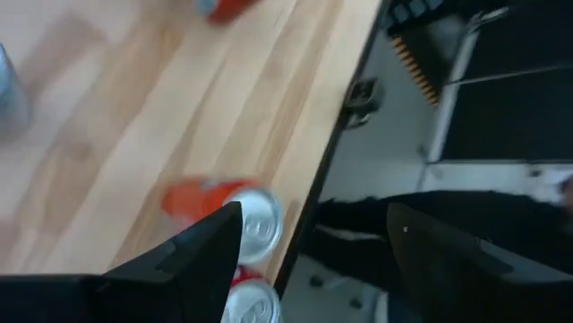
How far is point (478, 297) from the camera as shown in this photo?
0.062m

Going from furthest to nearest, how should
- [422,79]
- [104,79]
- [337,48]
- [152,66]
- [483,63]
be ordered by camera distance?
[483,63] > [422,79] > [337,48] > [152,66] > [104,79]

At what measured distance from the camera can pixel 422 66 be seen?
2393 millimetres

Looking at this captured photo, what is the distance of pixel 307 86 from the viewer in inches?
15.85

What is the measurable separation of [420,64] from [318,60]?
2.315 metres

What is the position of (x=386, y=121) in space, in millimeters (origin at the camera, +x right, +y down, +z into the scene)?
(698, -306, 2079)

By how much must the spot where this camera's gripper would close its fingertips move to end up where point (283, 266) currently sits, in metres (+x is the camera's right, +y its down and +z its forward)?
(-0.017, 0.114, 0.266)

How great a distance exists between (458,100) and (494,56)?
0.487m

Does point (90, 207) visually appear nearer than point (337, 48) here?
Yes

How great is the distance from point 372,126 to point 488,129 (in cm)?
102.5

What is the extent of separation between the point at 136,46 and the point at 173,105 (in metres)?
0.062

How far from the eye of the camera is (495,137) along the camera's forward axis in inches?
86.02

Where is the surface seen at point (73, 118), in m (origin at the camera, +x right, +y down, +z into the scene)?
(-0.180, -0.038, 0.240)

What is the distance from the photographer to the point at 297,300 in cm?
146.6

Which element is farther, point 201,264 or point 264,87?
point 264,87

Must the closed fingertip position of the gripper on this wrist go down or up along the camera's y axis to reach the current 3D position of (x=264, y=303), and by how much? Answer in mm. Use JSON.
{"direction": "down", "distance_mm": 84}

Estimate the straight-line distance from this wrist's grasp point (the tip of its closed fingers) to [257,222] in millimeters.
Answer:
107

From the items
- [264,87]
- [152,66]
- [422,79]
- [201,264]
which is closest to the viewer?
[201,264]

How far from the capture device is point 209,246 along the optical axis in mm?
73

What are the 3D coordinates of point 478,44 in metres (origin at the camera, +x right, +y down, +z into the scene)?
(1.770, -1.118, 2.680)

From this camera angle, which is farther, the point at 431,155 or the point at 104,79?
the point at 431,155

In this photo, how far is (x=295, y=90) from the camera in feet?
1.275

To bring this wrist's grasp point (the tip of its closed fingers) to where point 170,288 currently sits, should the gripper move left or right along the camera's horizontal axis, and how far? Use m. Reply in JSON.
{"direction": "left", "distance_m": 0.033}

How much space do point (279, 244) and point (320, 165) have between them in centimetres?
12.4

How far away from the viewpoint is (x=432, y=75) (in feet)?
8.229

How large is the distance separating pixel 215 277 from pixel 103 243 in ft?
0.753

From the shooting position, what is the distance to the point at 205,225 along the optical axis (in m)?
0.084
